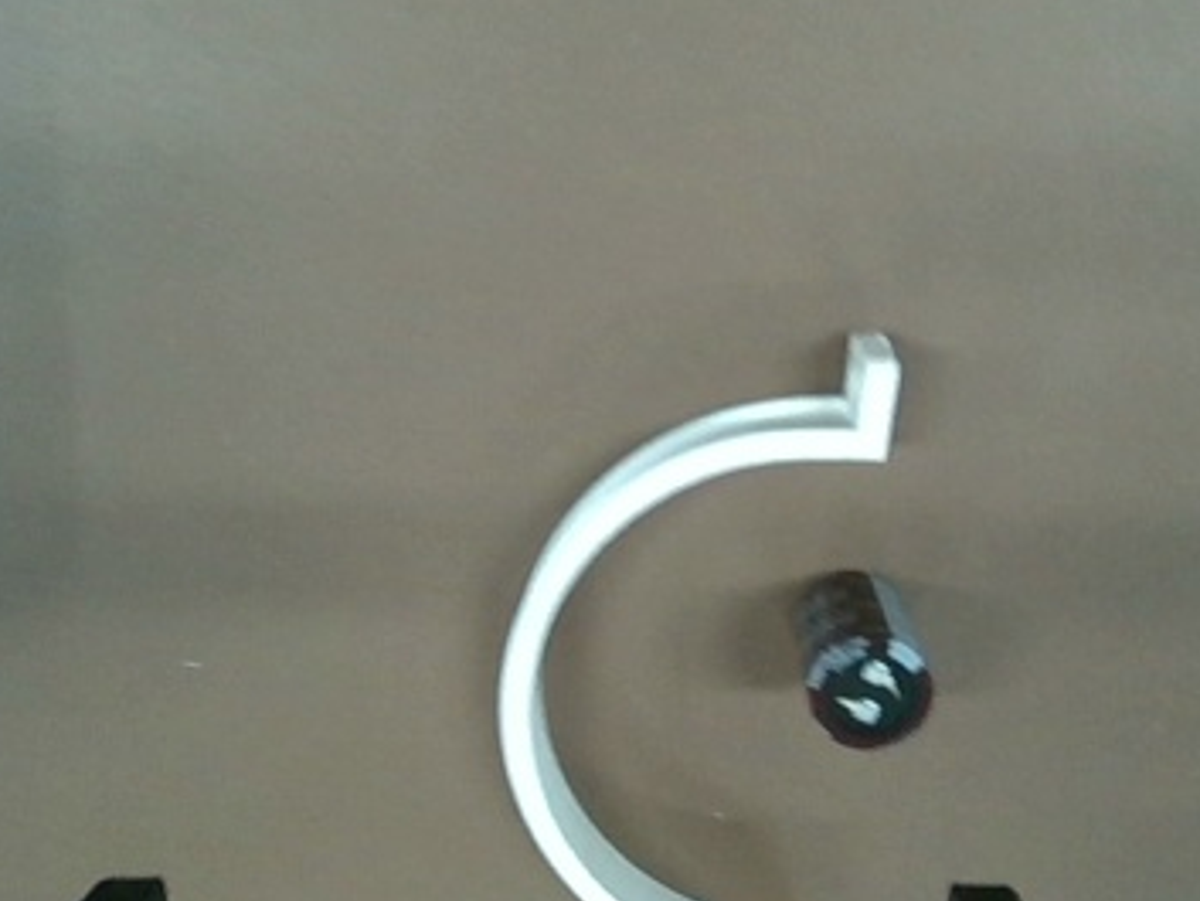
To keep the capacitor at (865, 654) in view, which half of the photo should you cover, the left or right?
left
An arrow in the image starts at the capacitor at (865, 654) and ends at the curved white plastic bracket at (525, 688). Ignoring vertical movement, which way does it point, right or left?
left
